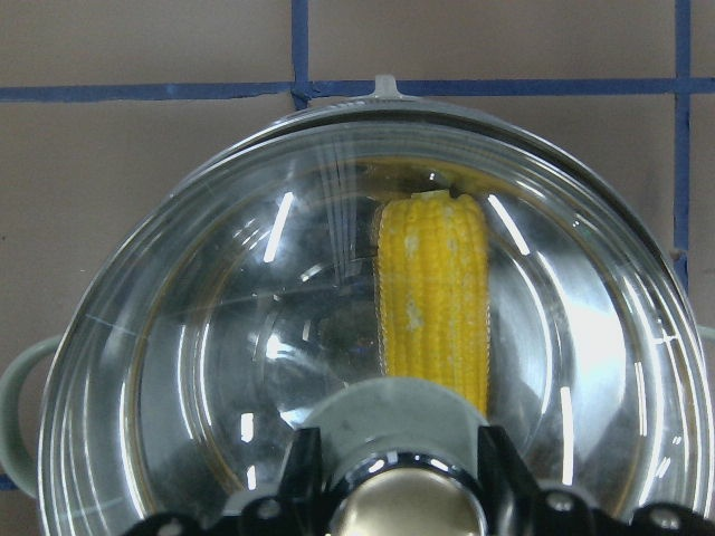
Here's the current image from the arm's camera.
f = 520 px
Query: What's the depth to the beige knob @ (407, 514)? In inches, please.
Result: 5.3 inches
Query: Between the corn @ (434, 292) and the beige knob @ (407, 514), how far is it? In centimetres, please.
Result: 11.1 centimetres
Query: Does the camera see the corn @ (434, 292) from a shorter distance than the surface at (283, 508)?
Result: no
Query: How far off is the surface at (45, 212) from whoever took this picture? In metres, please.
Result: 0.318 metres
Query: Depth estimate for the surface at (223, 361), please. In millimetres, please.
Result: 269 millimetres
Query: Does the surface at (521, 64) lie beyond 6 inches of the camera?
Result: yes
